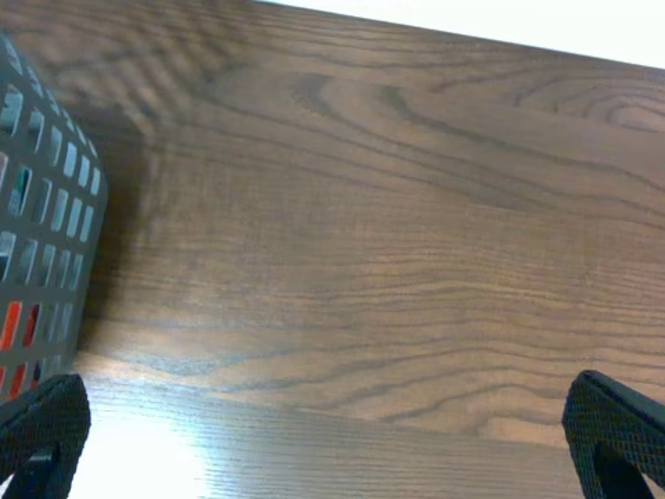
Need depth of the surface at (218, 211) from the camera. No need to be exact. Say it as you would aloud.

thirty-eight centimetres

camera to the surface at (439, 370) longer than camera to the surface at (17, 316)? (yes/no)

yes

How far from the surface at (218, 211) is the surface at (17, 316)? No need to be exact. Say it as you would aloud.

seventeen centimetres

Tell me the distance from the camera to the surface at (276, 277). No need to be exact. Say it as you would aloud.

thirty-eight centimetres

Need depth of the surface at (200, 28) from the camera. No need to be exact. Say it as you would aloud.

forty-one centimetres

